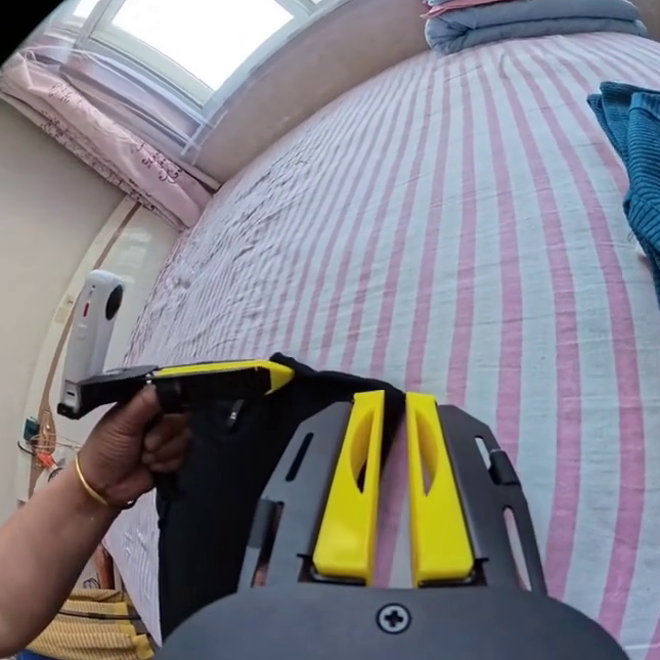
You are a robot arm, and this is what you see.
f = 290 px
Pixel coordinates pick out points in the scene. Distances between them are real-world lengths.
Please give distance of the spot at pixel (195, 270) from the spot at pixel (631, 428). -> 150.9 centimeters.
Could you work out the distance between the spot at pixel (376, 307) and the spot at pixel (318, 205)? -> 38.1 centimeters.
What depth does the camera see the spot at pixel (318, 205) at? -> 61.8 centimeters.
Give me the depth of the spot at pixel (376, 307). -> 34.0 centimeters.
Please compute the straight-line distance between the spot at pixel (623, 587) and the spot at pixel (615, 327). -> 19.0 centimeters.
